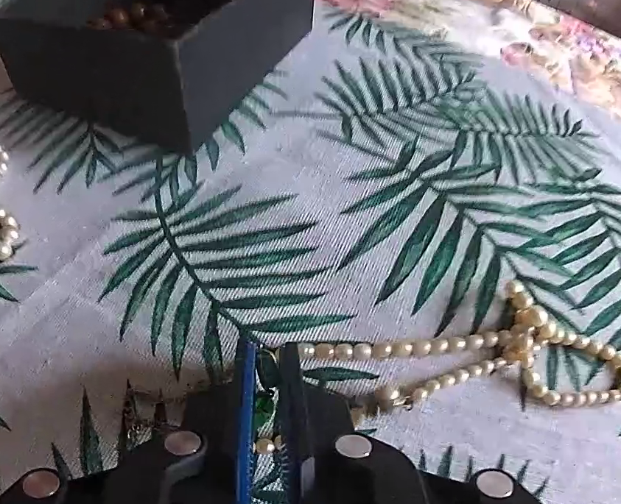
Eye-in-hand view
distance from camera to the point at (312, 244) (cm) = 16.7
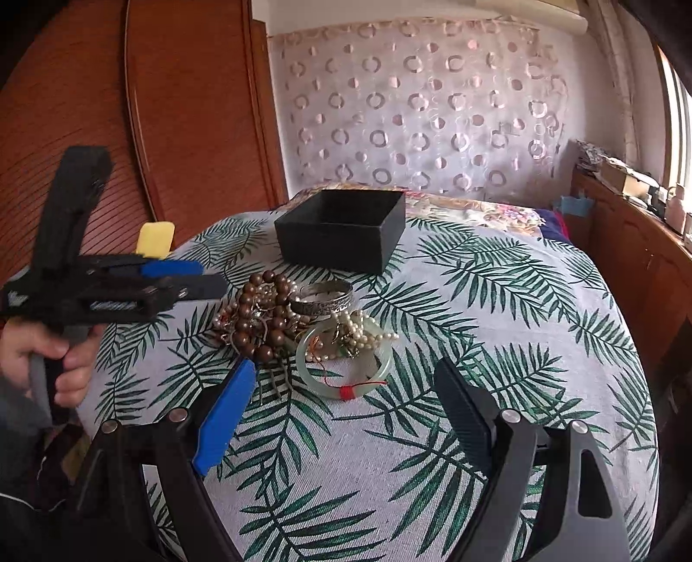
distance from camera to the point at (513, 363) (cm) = 17.4
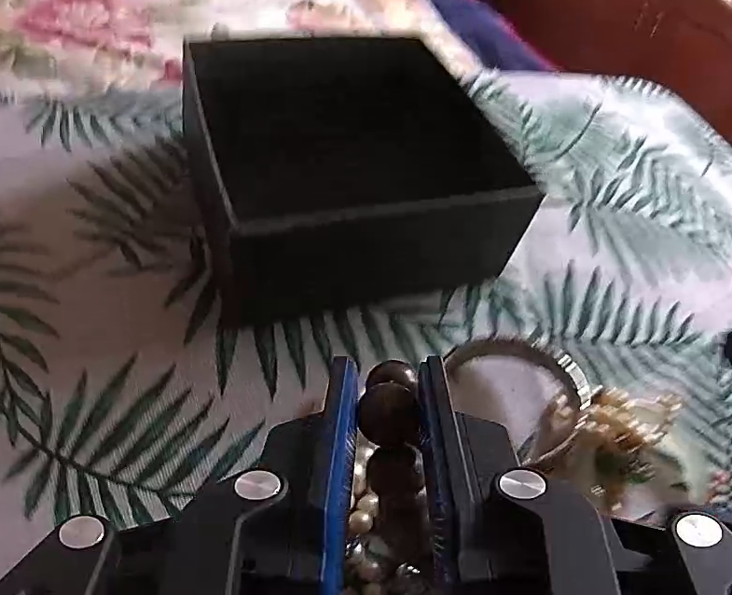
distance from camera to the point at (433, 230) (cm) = 21.5
